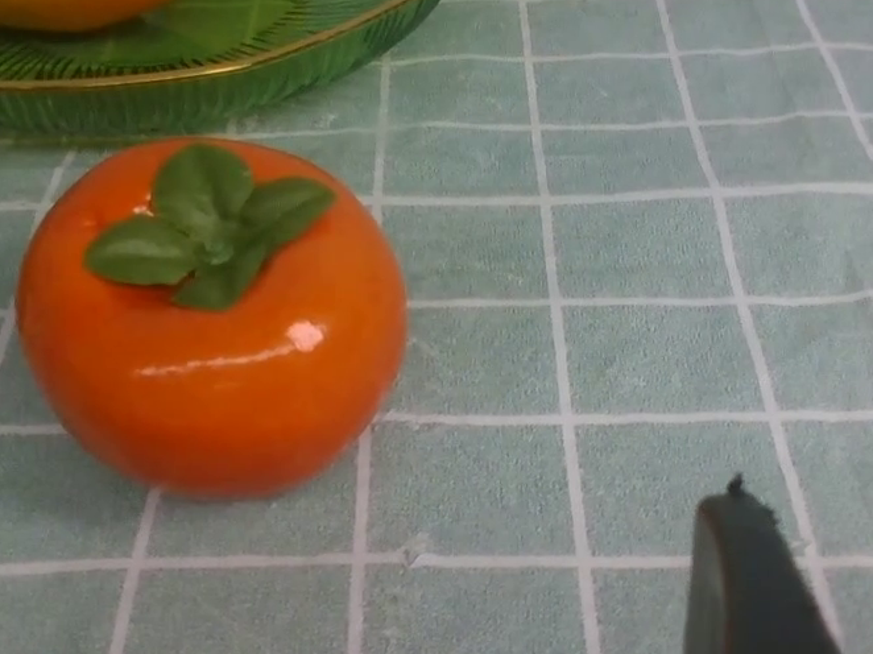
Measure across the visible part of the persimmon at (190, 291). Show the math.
Real span ≈ 8.6 cm
Endpoints: (79, 180), (346, 447)
Span in the image = √((346 - 79)² + (447 - 180)²) = 378 px
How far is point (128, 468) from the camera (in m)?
0.254
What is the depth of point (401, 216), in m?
0.348
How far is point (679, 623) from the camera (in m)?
0.247
